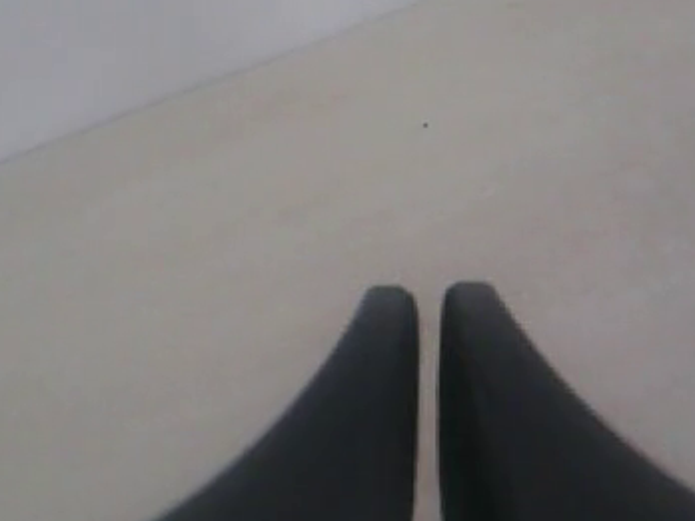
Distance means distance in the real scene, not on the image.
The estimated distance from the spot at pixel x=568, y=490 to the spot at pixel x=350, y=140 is 0.487 meters.
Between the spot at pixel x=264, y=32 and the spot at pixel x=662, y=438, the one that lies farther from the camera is the spot at pixel x=264, y=32.
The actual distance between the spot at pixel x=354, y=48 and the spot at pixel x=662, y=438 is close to 0.389 meters.
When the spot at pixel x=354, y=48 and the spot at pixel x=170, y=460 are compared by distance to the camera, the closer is the spot at pixel x=170, y=460.
